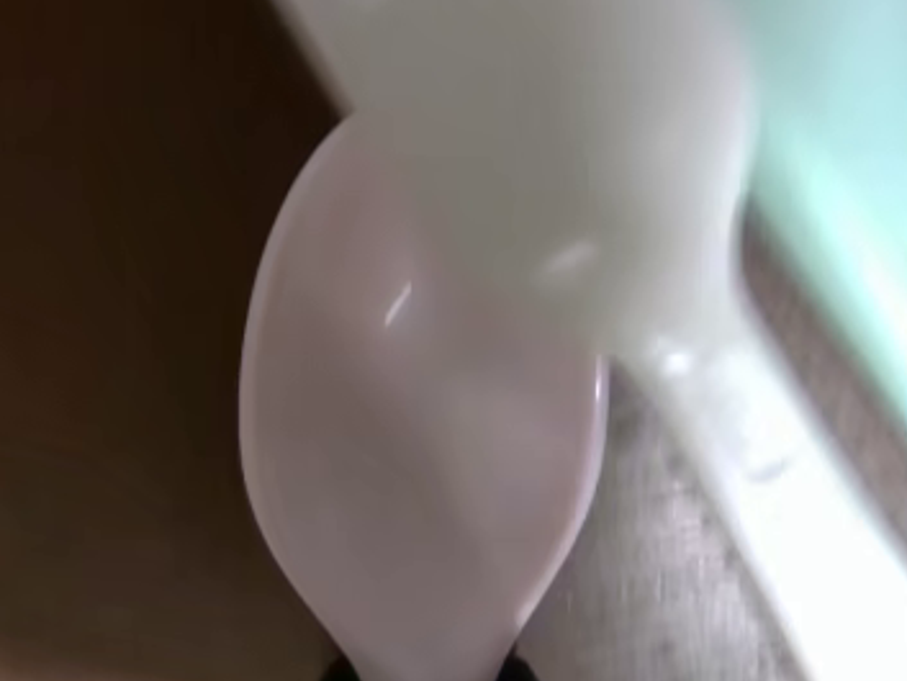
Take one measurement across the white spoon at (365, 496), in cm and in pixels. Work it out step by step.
True size ≈ 3.3 cm
Edges: (245, 466), (569, 547)
Size in pixels = √((569 - 245)² + (547 - 466)²) = 334 px
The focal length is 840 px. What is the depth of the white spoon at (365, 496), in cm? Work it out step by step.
Depth = focal length · true size / size in pixels = 840 · 3.3 / 334 = 8.3 cm
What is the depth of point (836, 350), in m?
0.075
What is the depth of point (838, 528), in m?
0.083
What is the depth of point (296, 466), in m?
0.079
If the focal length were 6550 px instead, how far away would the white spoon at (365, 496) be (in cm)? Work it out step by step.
Depth = focal length · true size / size in pixels = 6550 · 3.3 / 334 = 64.7 cm
